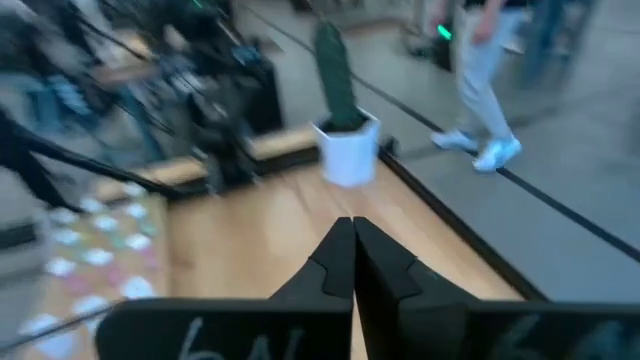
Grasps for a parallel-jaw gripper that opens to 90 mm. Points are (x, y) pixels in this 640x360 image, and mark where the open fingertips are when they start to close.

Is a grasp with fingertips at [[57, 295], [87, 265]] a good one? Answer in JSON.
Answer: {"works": true}

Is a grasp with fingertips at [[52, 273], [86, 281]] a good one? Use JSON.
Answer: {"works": true}

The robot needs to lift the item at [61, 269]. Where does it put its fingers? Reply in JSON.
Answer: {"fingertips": [[56, 289], [78, 267]]}

